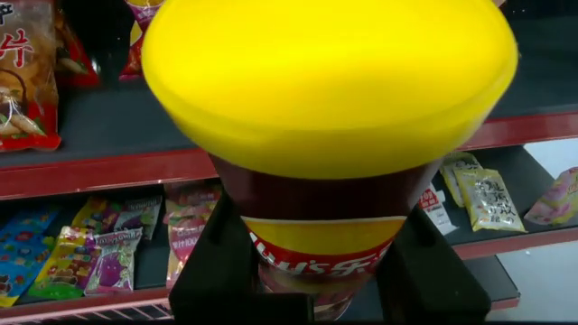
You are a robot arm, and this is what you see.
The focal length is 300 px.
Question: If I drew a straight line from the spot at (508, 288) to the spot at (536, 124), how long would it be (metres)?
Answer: around 0.929 m

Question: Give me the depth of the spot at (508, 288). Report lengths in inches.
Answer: around 40.9 in

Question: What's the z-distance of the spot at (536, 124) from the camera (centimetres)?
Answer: around 38.7 cm

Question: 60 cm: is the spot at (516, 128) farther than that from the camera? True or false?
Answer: false

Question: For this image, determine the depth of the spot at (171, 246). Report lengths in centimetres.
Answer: around 68.8 cm

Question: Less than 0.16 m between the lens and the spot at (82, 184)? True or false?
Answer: false

